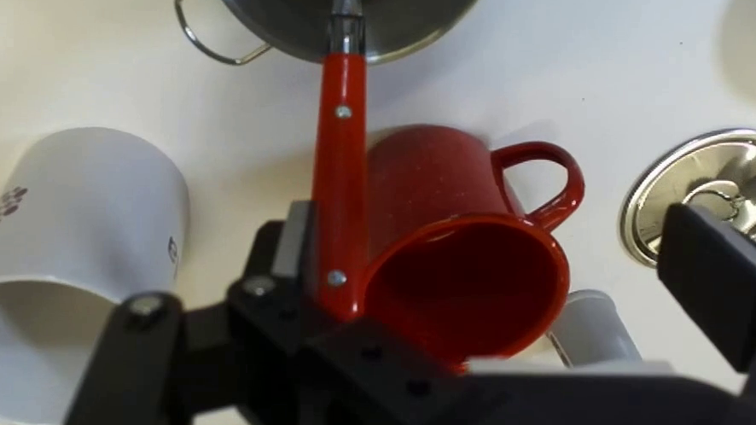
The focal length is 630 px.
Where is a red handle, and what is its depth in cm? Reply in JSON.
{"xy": [340, 177], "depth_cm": 17.4}
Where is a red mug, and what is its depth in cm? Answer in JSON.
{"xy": [465, 277], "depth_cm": 31.2}
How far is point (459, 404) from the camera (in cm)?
8.0
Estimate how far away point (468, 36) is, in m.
0.281
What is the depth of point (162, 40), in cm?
26.6
